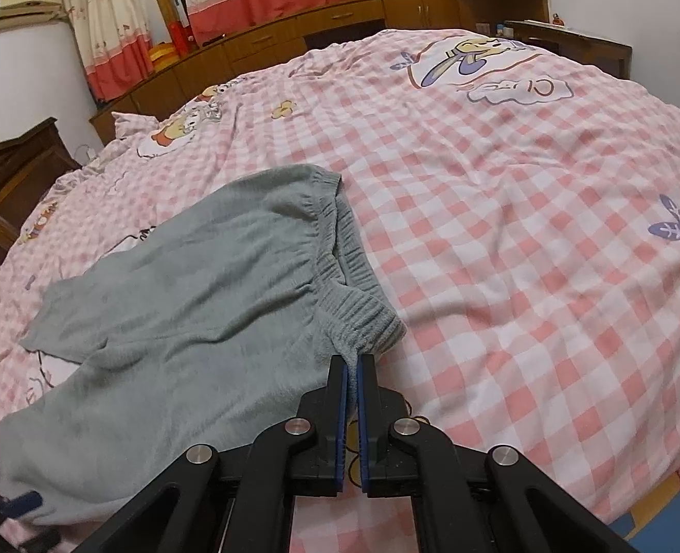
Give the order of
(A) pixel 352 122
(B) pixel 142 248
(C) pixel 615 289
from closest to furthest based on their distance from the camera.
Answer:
(C) pixel 615 289 < (B) pixel 142 248 < (A) pixel 352 122

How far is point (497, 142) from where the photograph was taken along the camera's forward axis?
30.1cm

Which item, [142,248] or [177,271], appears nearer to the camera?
[177,271]

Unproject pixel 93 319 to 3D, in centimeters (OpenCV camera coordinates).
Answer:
(-29.5, 4.9, 29.1)

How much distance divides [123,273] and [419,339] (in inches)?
14.28

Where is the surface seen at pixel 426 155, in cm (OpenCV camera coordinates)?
(9.4, -13.3, 32.0)

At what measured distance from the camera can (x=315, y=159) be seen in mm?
377

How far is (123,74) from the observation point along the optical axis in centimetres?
156.7

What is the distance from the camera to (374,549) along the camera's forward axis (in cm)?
11.7

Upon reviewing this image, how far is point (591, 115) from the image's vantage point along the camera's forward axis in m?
0.236

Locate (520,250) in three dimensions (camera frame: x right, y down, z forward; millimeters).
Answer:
(137, -20, 213)

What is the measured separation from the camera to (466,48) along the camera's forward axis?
0.438 m

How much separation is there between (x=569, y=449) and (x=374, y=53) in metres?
0.731

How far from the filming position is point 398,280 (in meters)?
0.215

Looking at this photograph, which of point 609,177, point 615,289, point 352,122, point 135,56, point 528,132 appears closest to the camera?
point 615,289

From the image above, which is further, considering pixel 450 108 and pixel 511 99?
pixel 450 108

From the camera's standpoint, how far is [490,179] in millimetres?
267

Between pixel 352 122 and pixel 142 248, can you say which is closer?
pixel 142 248

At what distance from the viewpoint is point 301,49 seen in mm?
1772

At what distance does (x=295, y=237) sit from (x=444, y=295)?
15.1cm

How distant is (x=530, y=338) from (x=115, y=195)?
74.3 centimetres

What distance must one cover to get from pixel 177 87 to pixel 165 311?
7.297ft

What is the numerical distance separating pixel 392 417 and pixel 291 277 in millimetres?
179
